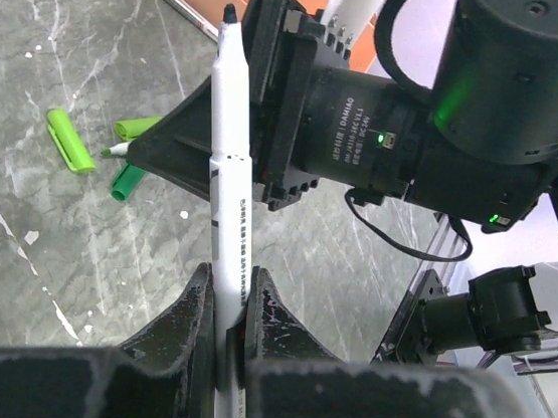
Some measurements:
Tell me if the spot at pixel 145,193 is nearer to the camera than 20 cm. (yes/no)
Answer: no
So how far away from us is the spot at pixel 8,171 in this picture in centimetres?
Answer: The camera is 23.6 cm from the spot at pixel 8,171.
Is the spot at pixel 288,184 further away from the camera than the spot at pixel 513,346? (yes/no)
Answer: no
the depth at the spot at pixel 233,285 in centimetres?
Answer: Looks like 11.0 cm.
